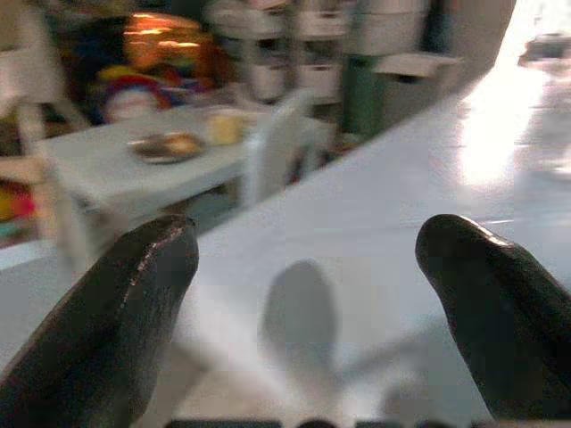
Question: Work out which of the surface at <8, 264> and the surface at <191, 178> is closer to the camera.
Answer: the surface at <8, 264>

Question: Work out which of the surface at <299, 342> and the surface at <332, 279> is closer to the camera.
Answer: the surface at <299, 342>

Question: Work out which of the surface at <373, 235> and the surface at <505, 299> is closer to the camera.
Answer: the surface at <505, 299>

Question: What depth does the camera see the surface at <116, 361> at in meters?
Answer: 0.061 m

